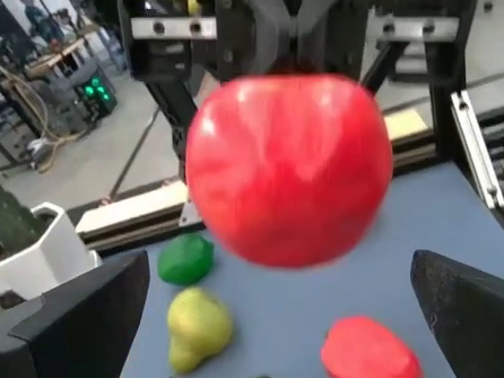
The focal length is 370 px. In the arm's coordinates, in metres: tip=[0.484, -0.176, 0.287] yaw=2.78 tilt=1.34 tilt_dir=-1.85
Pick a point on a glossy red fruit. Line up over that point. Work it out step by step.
Glossy red fruit: at (288, 170)
Spot straight below the gripper: below the image
Error right in the image ≈ 0.010 m
Error up in the image ≈ 0.023 m
Image right, in the arm's axes = (cos(yaw), sin(yaw)) = (cos(2.78), sin(2.78)) = (-0.935, 0.354)
Image up, in the arm's axes = (-sin(yaw), cos(yaw)) = (-0.354, -0.935)
Move = error right * image right + error up * image up = 0.010 * (-0.935, 0.354) + 0.023 * (-0.354, -0.935) = (-0.017, -0.018) m
New position = tip + move = (0.484, -0.176) + (-0.017, -0.018) = (0.467, -0.194) m
Length of the move = sqrt((-0.017)^2 + (-0.018)^2) = 0.025 m
Lined up already (within 0.02 m)? 0.025 >= 0.02, so no
